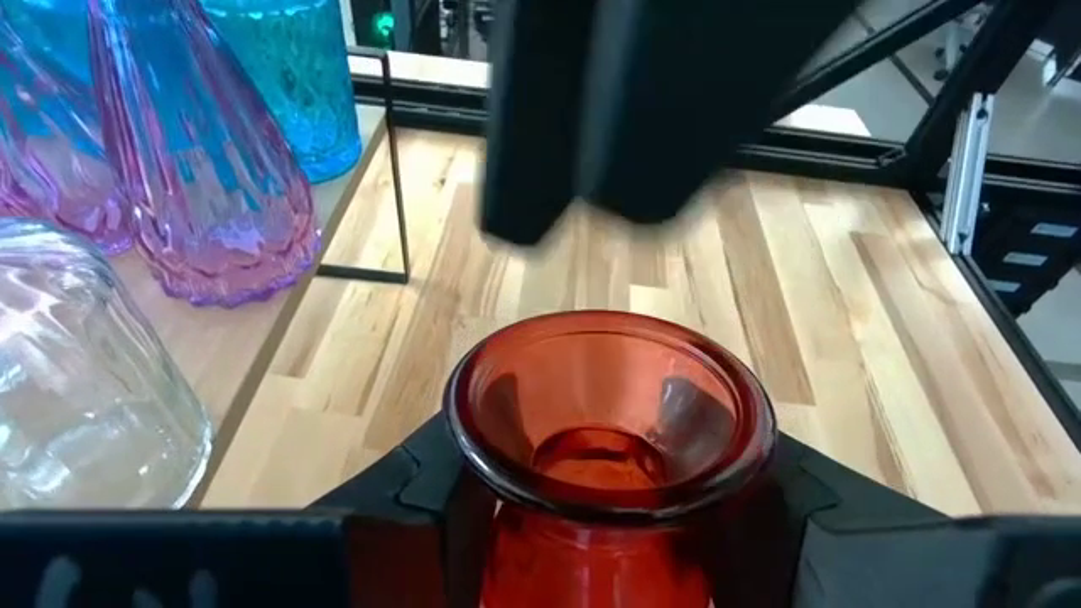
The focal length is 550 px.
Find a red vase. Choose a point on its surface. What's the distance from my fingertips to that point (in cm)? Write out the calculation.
Where the fingertips would meet: at (594, 404), depth ~ 11.0 cm
Red vase: at (610, 412), depth ~ 10.3 cm
Forward = object depth - fingertip depth = 10.3 - 11.0 = -0.7 cm
Right of the fingertips ~ 0.2 cm
Down from the fingertips ~ 0.1 cm
Distance = sqrt(forward**2 + right**2 + down**2) = sqrt((-0.7)**2 + 0.2**2 + 0.1**2) = 0.7 cm
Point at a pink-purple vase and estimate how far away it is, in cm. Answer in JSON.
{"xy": [196, 151], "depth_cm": 18.3}
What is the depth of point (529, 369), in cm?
9.9
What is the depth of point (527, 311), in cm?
42.5
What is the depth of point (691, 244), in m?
0.502
